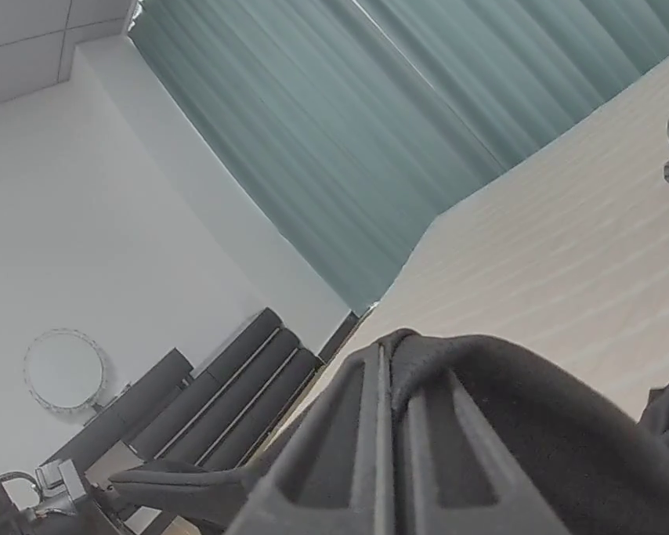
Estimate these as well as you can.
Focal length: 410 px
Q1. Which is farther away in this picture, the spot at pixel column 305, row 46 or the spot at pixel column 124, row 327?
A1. the spot at pixel column 124, row 327

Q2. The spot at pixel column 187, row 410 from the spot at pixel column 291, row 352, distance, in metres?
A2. 0.77 m

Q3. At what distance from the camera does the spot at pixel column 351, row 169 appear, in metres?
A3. 2.35 m

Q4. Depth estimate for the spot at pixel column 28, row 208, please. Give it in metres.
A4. 2.39 m

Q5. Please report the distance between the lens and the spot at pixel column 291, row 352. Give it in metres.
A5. 2.83 m

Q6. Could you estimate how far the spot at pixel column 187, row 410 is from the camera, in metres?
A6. 2.34 m

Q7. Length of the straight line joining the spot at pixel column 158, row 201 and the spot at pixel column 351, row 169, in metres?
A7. 1.47 m

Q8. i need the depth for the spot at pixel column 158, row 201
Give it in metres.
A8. 2.85 m

